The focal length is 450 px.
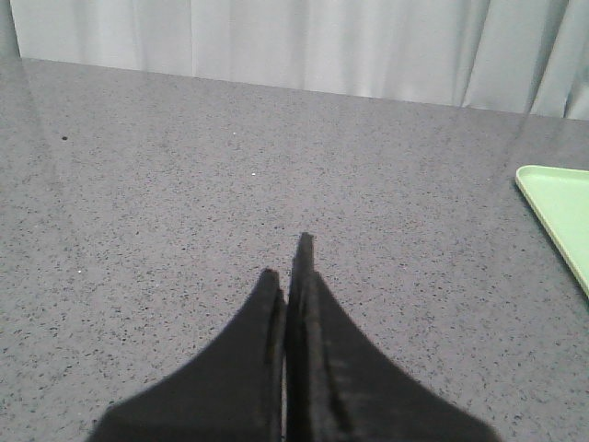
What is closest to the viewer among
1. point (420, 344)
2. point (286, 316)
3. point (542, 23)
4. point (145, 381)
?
point (286, 316)

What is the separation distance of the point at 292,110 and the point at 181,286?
1.236 ft

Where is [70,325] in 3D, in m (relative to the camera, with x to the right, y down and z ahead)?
(-0.161, 0.089, 0.326)

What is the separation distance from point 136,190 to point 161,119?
0.569 ft

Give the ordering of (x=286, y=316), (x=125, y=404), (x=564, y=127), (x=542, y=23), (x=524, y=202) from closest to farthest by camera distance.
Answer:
(x=125, y=404), (x=286, y=316), (x=524, y=202), (x=542, y=23), (x=564, y=127)

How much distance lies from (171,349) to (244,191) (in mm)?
207

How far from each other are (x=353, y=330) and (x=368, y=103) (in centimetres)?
66.2

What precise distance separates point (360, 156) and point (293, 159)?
0.289 ft

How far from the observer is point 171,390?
0.065 metres

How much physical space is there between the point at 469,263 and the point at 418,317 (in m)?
0.092

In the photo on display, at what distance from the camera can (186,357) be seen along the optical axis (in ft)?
1.021

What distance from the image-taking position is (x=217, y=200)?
467 mm

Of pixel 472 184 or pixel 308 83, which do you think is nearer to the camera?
pixel 472 184

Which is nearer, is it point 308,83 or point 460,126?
point 460,126

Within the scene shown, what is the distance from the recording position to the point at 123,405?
61 millimetres

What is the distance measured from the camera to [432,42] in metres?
0.687

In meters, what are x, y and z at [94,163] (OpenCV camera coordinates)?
(-0.224, -0.041, 0.506)

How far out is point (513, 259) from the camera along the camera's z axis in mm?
427

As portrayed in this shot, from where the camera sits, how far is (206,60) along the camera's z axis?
732mm

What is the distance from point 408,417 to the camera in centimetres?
6.1

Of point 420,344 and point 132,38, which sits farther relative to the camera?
point 132,38

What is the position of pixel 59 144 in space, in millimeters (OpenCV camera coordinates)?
(-277, -66, 534)

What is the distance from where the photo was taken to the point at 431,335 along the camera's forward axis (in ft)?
1.128
